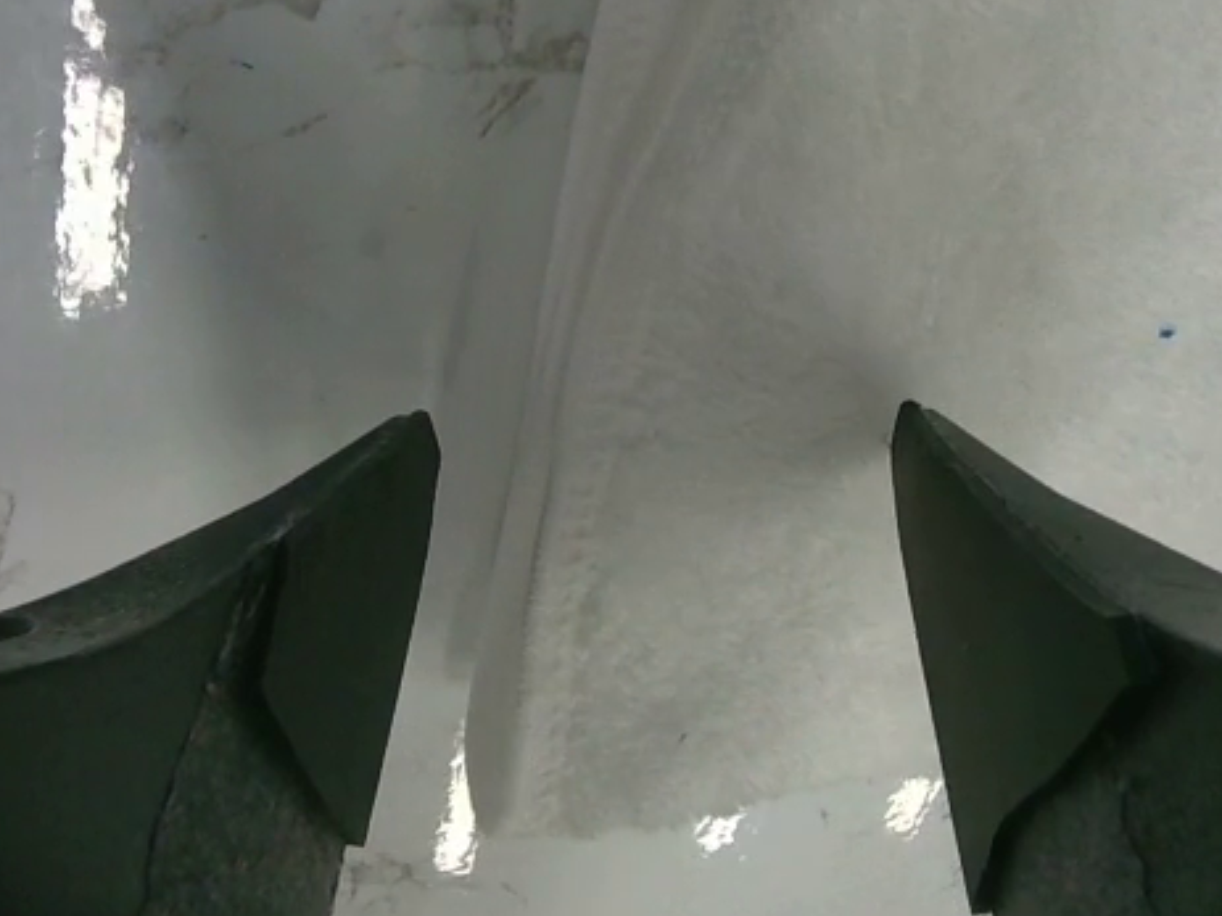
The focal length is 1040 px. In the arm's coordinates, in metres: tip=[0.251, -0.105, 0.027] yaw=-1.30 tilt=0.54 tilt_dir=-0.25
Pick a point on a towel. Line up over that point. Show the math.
Towel: pixel (1043, 69)
Going straight down, the gripper lands at: (649, 423)
Error right in the picture ≈ 0.057 m
Error up in the picture ≈ 0.049 m
Picture right, in the arm's axes = (cos(yaw), sin(yaw)) = (cos(-1.30), sin(-1.30)) = (0.267, -0.964)
Picture up, in the arm's axes = (-sin(yaw), cos(yaw)) = (0.964, 0.267)
Move = error right · picture right + error up · picture up = 0.057 · (0.267, -0.964) + 0.049 · (0.964, 0.267) = (0.062, -0.042) m
Goal = tip + move = (0.251, -0.105) + (0.062, -0.042) = (0.313, -0.147) m
Length of the move = √(0.062² + (-0.042)²) = 0.075 m
Lined up already (within 0.02 m)? 0.075 ≥ 0.02, so no
